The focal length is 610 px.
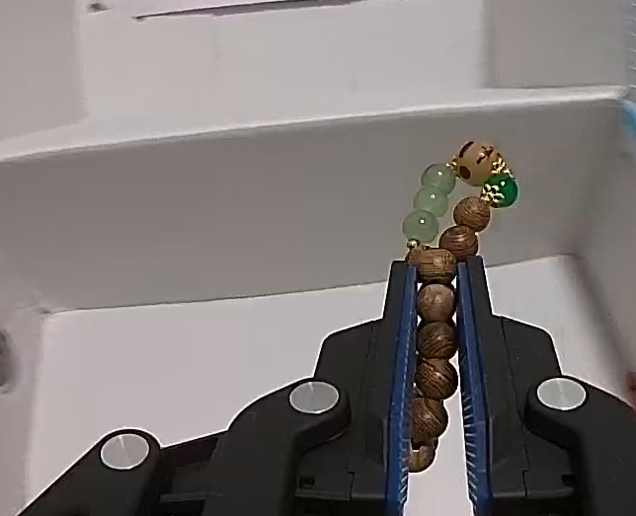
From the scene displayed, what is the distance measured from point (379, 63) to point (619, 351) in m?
0.291

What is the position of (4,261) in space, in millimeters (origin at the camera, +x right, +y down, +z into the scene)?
(-173, 10, 304)

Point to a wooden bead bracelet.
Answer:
[450,251]

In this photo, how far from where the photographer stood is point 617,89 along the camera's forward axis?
0.841 ft

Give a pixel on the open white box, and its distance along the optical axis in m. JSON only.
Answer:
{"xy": [280, 182], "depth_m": 0.280}

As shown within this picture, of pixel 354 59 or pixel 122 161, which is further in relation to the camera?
pixel 354 59

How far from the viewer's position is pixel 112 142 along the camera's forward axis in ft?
0.843

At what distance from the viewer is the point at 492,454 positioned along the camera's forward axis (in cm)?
7.2

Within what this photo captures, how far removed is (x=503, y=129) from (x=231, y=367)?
0.608ft

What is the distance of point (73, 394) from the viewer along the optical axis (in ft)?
1.037

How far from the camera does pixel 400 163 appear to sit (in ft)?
0.906

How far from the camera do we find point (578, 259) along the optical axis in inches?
13.46

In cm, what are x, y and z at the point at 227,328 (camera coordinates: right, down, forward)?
(-5.1, 4.0, 33.7)

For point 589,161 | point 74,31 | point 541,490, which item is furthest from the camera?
point 74,31

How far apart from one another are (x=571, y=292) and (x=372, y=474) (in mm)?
292

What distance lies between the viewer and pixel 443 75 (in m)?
0.468

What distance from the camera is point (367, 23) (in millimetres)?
459

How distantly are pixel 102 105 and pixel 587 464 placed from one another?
0.478 meters

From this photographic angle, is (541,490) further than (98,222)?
No
